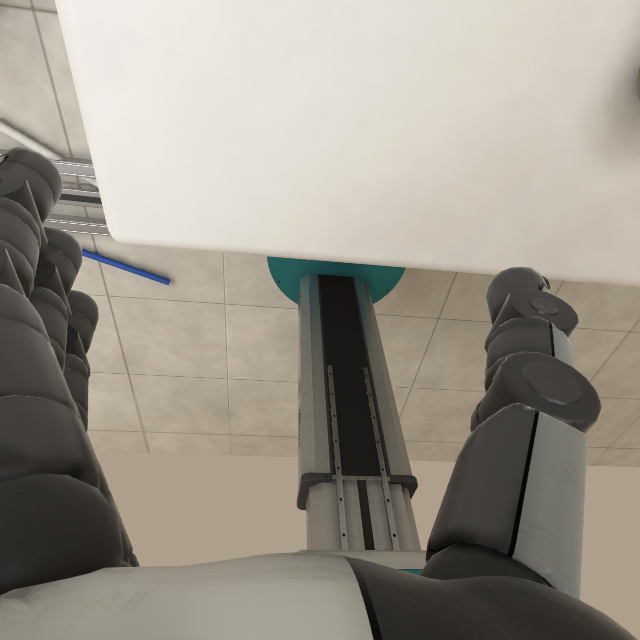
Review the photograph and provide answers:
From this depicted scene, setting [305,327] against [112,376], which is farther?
[112,376]

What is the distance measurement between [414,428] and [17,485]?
2348 mm

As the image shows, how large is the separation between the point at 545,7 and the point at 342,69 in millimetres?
206

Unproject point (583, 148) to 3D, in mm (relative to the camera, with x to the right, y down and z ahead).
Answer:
(318, -207, 491)

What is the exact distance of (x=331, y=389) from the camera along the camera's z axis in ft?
2.994

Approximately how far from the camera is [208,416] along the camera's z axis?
2.105 metres

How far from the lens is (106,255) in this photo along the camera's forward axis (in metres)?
1.484

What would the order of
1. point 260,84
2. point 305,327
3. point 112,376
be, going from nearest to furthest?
point 260,84
point 305,327
point 112,376

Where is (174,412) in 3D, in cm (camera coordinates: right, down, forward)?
(-74.1, 47.1, 207.3)

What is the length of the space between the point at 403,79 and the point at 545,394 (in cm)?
44.6

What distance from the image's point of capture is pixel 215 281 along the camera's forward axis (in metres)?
1.575

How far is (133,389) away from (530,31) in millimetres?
1994

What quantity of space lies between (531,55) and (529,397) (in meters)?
0.484

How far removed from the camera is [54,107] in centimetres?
117.1

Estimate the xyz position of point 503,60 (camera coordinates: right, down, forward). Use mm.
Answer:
(193, -273, 429)

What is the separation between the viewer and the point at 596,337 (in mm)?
1854

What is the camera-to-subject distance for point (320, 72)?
0.429 m

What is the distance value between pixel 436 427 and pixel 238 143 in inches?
82.04

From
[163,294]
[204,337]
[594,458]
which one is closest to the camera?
[163,294]

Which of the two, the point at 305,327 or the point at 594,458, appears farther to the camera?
the point at 594,458

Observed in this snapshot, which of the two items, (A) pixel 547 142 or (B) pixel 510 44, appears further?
(A) pixel 547 142

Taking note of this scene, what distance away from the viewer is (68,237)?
0.122 meters

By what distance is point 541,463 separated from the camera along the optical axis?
7.3 centimetres
